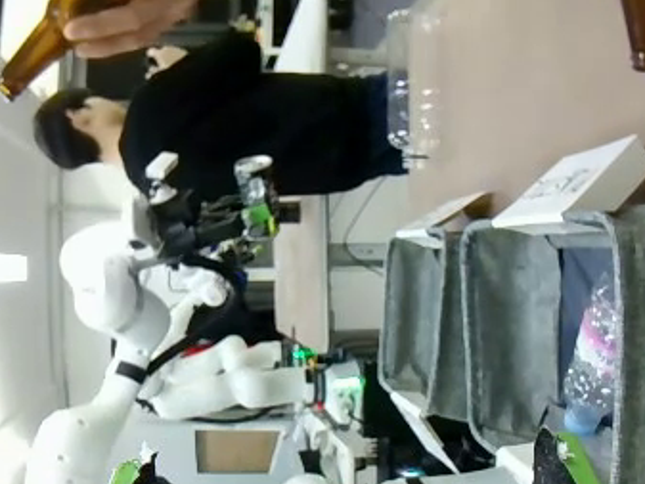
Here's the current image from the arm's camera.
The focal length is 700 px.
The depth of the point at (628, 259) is 38 centimetres.
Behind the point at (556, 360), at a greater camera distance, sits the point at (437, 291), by 24 centimetres.
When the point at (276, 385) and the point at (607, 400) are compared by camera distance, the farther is the point at (276, 385).
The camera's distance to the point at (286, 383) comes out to 208 centimetres.
